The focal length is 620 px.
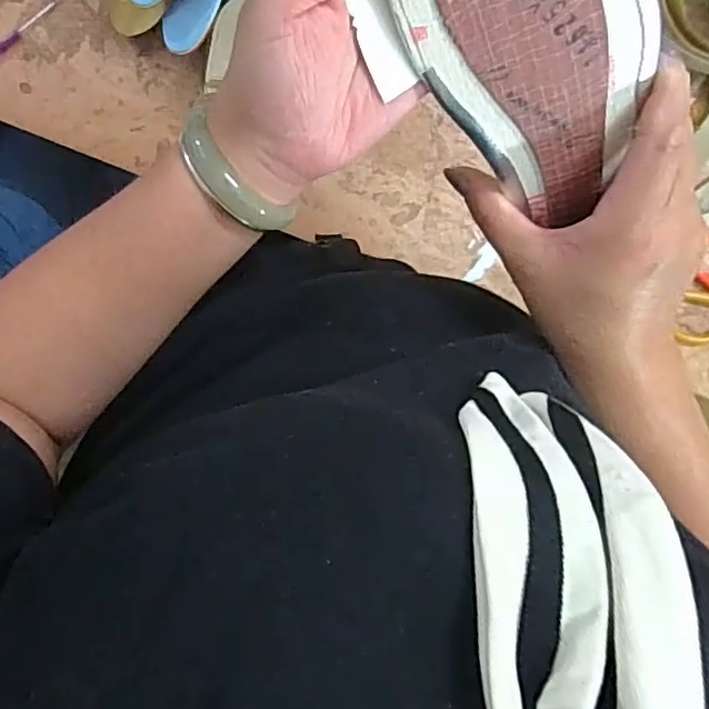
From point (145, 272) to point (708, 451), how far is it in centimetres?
28.8

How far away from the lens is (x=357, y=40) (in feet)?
0.780

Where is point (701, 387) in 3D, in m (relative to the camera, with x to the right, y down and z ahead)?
(0.330, 0.014, 0.727)

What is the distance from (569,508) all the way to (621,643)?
0.117 feet

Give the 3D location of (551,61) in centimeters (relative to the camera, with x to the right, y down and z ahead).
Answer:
(7.6, -12.1, 25.3)

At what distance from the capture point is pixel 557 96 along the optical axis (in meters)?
0.267

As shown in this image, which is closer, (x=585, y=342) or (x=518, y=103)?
(x=518, y=103)

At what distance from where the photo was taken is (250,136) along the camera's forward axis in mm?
243

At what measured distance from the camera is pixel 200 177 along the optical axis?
257 mm

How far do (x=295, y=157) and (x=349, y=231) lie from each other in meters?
0.408

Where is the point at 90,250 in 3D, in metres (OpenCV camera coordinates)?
(-0.129, -0.052, 0.276)

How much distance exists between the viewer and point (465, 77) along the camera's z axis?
25.3 centimetres

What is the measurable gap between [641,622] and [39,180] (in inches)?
33.18

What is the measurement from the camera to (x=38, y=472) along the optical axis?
0.268m

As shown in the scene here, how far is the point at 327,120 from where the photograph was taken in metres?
0.247

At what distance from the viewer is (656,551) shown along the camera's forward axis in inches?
7.90

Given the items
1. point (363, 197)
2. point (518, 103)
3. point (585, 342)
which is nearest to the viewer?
point (518, 103)

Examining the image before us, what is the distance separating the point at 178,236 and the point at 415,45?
0.131m

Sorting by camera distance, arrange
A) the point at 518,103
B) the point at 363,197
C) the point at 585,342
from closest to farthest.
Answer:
the point at 518,103 → the point at 585,342 → the point at 363,197

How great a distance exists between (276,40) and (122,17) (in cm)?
47.4

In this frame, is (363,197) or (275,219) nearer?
(275,219)

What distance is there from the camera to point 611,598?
19.2 cm
